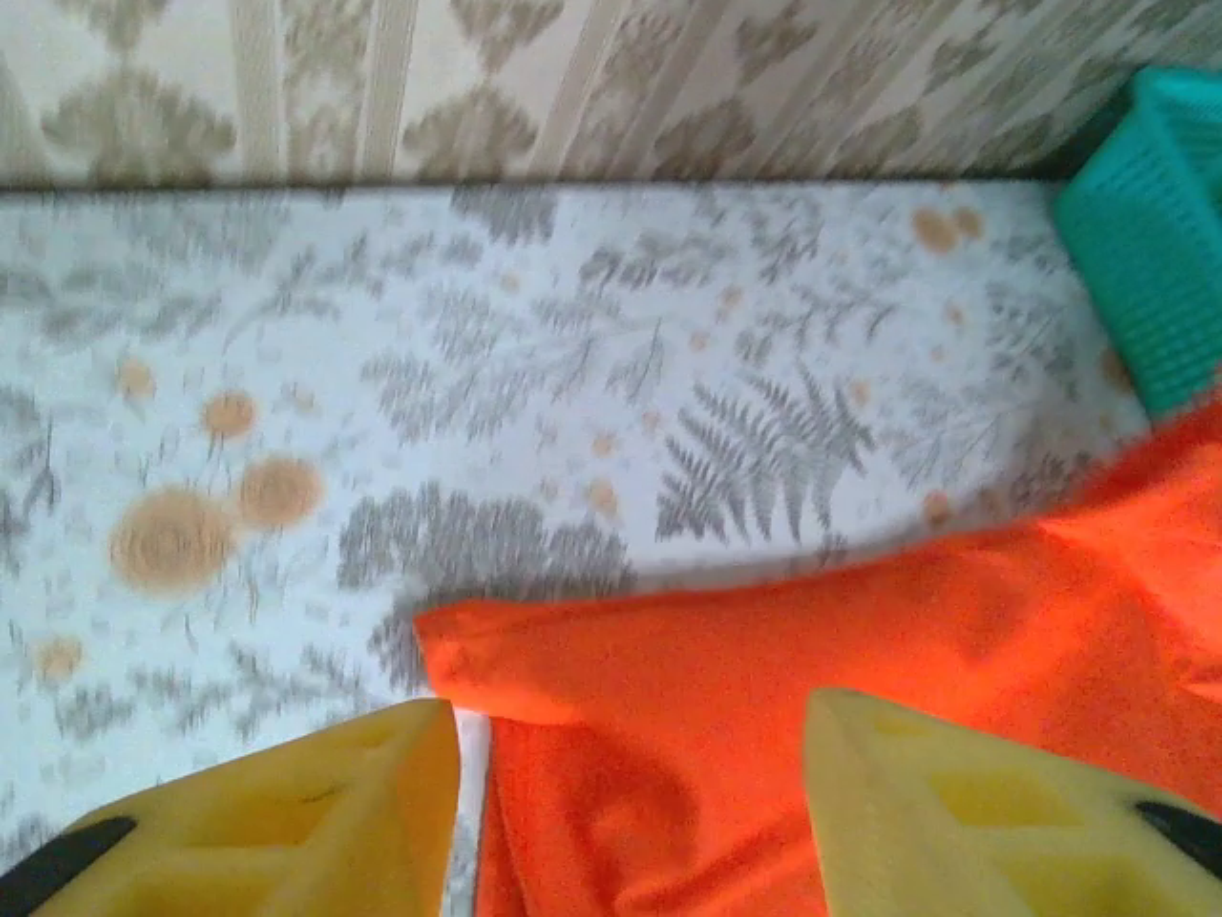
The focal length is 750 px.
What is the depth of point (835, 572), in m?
0.382
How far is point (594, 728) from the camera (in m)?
0.289
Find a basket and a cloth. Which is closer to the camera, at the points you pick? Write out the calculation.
Basket: pixel (1138, 214), depth: about 51.4 cm
Cloth: pixel (1062, 631), depth: about 40.7 cm
Comparison: 40.7 < 51.4
Closer to the camera: cloth
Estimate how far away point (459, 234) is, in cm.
37.5
